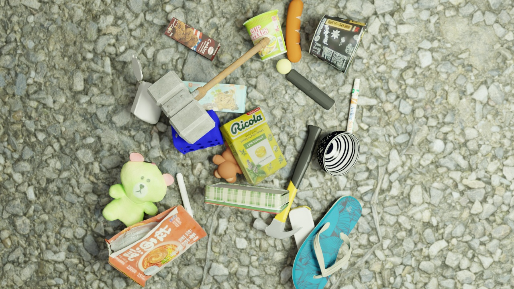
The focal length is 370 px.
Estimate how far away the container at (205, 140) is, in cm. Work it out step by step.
Edge pixels: (172, 138), (220, 125)
True span: about 13.2 cm
Span in pixels = sqrt((220 - 172)^2 + (138 - 125)^2) = 50 px
Distance from the camera = focal length * true span / span in pixels = 370 * 13.2 / 50 = 97.7 cm
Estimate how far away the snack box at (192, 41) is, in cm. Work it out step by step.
Edge pixels: (168, 24), (216, 52)
True span: about 15.1 cm
Span in pixels = sqrt((216 - 168)^2 + (52 - 24)^2) = 56 px
Distance from the camera = focal length * true span / span in pixels = 370 * 15.1 / 56 = 99.8 cm
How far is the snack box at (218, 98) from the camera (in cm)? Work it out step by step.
Edge pixels: (184, 83), (246, 87)
True span: about 16.9 cm
Span in pixels = sqrt((246 - 184)^2 + (87 - 83)^2) = 62 px
Distance from the camera = focal length * true span / span in pixels = 370 * 16.9 / 62 = 100.9 cm
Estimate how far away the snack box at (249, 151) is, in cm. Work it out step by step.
Edge pixels: (238, 117), (268, 176)
True span: about 17.7 cm
Span in pixels = sqrt((268 - 238)^2 + (176 - 117)^2) = 66 px
Distance from the camera = focal length * true span / span in pixels = 370 * 17.7 / 66 = 99.2 cm
